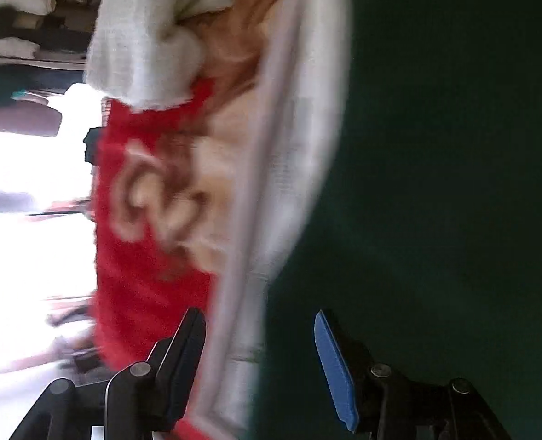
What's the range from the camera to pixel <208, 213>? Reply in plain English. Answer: From where the picture was taken, pixel <208, 213> is about 33.0 cm away.
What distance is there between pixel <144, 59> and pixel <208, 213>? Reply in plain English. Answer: The Euclidean distance from pixel <144, 59> to pixel <208, 213> measures 22.2 cm.
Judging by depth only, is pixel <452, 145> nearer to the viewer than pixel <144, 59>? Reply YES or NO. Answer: YES
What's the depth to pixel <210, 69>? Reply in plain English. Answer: In camera coordinates, pixel <210, 69> has a depth of 33.5 cm.
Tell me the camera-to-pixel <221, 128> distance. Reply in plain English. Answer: The distance between the lens and pixel <221, 128> is 33.2 cm.
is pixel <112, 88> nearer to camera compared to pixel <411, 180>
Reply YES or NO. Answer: NO
